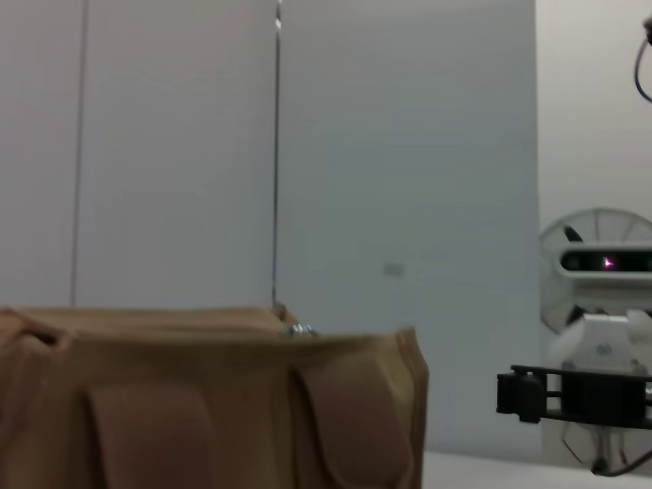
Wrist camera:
The z-distance from the camera to the spot at (421, 97) is 914mm.
Along the camera's viewing axis, the spot at (558, 191) is 1974mm out.
As the crow flies, the spot at (140, 275) to the spot at (421, 97) is 480mm.
The z-distance from the camera to the spot at (340, 306) is 949mm.
Comparing how far the spot at (249, 124) and the spot at (140, 275) are from the camera, the nearer is the spot at (140, 275).
